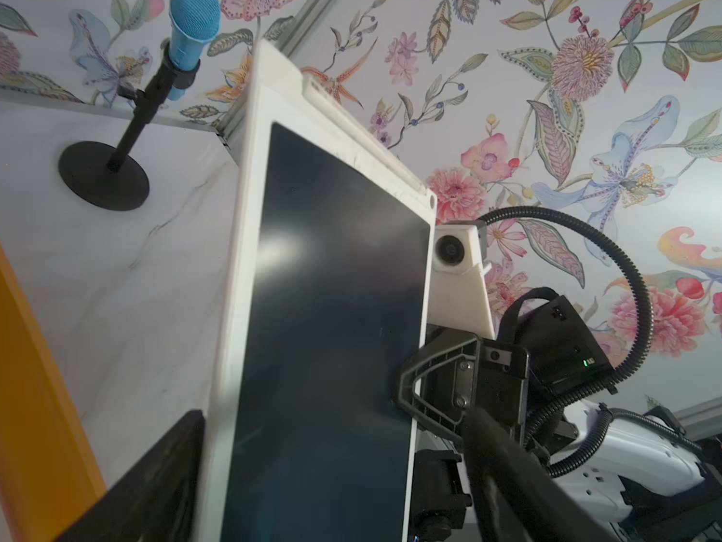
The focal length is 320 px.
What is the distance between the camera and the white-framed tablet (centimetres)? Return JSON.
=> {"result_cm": 11.9}
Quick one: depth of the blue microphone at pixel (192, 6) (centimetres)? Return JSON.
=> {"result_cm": 31.4}
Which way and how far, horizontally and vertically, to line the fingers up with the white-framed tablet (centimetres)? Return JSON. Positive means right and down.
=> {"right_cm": -1.0, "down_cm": 2.5}
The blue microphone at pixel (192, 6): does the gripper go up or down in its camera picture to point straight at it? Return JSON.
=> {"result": "up"}
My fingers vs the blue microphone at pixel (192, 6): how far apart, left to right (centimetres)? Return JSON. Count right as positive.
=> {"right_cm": -14.1}
